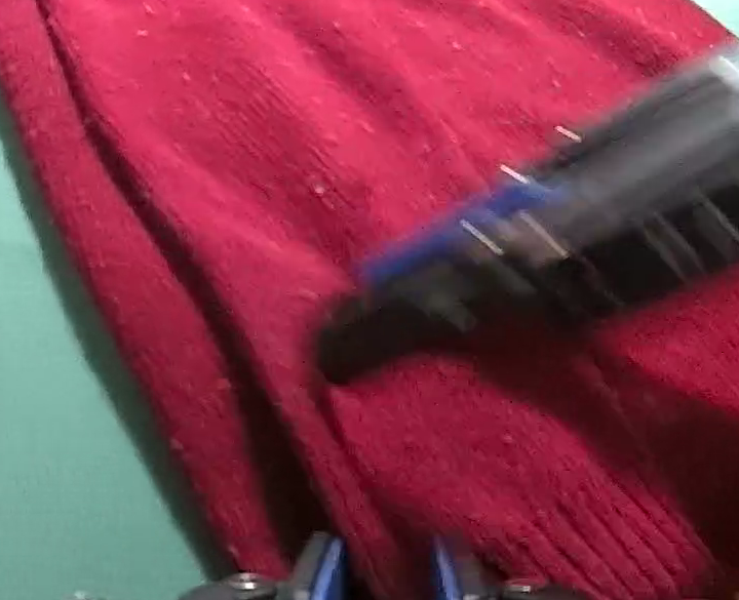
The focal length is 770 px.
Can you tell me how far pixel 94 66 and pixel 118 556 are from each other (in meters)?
0.172

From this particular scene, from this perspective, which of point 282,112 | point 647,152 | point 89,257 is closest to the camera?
point 647,152

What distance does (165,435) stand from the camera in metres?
0.183

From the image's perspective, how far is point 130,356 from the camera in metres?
0.192

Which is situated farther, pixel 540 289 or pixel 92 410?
pixel 92 410

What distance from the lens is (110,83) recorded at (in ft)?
0.803

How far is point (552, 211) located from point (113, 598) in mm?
128

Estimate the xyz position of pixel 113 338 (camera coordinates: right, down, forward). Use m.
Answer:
(-0.072, 0.010, 0.205)

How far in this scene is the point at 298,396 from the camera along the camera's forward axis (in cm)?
17.6

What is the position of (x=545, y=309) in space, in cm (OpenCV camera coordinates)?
(2.9, 0.1, 12.2)

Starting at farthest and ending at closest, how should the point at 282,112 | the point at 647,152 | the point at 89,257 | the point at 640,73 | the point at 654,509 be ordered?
the point at 640,73 > the point at 282,112 > the point at 89,257 > the point at 654,509 > the point at 647,152

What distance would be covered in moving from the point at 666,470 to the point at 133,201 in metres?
0.167

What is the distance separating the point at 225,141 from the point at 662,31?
0.214 meters

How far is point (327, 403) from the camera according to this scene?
0.174 m

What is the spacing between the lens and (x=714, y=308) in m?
0.222

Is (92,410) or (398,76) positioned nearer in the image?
(92,410)

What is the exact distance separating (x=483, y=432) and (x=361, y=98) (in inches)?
5.49

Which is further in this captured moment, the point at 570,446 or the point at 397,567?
the point at 570,446

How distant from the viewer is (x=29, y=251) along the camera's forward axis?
0.222 m

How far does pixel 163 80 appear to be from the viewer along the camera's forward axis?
24.9cm

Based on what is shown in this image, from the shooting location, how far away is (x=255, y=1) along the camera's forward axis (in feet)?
0.945

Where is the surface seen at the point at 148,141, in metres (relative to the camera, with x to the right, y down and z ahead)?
(-0.069, -0.050, 0.229)

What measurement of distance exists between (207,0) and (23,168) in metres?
0.099
